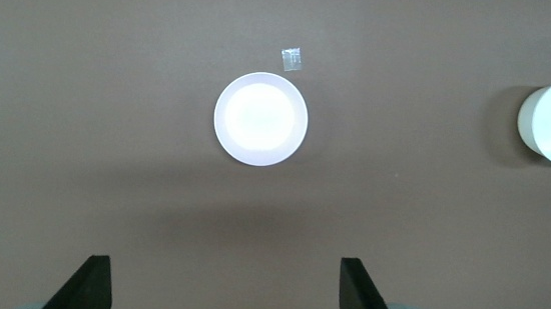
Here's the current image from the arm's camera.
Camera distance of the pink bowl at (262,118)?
About 53.3 centimetres

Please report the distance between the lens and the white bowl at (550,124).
About 52.6 centimetres

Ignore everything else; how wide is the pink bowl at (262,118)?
About 12.4 centimetres

